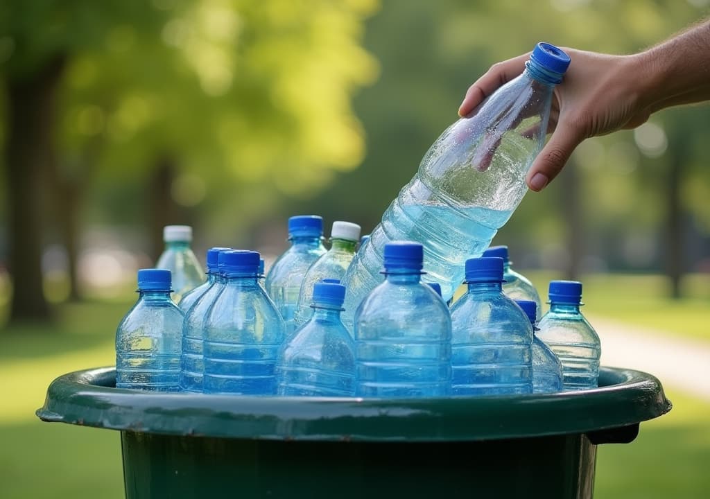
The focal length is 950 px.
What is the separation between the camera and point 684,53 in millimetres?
2357

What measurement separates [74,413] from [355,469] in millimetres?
597

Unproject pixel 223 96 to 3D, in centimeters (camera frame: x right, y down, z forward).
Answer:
(-272, -317, 1962)

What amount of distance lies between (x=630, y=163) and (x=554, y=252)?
40872 mm

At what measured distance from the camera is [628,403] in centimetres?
189

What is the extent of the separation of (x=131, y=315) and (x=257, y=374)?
373 millimetres

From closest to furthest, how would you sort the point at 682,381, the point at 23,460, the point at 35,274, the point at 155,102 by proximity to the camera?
the point at 23,460
the point at 682,381
the point at 35,274
the point at 155,102

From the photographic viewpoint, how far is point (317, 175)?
26828 millimetres

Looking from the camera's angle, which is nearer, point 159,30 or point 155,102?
point 159,30

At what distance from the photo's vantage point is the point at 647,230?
61969 millimetres

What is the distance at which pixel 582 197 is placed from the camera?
3281 centimetres

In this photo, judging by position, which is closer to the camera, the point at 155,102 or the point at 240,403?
the point at 240,403

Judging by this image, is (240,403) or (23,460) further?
(23,460)

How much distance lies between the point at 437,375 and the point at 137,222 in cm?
3637

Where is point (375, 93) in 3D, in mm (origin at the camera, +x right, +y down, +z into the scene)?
(665, -5080, 30766)

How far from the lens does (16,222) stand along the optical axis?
1625 centimetres

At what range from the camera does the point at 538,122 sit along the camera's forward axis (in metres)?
2.54

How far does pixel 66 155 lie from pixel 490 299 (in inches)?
960

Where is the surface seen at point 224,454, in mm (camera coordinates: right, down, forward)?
(-249, 392, 1813)

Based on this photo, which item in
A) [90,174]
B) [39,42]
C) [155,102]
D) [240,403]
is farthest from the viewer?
[90,174]

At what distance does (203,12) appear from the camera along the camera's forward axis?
614 inches

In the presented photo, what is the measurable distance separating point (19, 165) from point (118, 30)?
3392 mm

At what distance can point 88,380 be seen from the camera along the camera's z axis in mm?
2309
